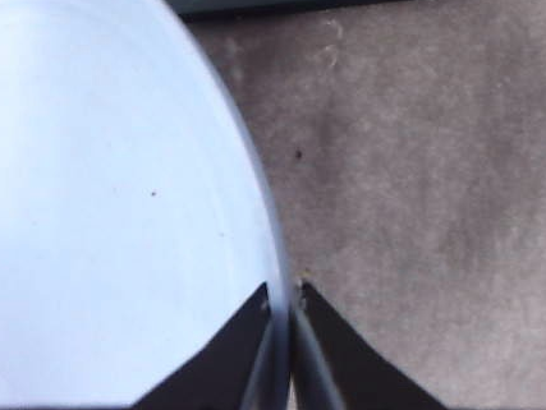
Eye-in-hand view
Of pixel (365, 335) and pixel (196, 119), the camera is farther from pixel (365, 335).
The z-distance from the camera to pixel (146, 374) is 0.173 meters.
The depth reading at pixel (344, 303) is 0.242 meters.
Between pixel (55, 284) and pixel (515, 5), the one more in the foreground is pixel (55, 284).
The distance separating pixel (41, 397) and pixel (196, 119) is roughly 0.122 meters.
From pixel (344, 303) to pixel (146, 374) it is 0.097 meters.
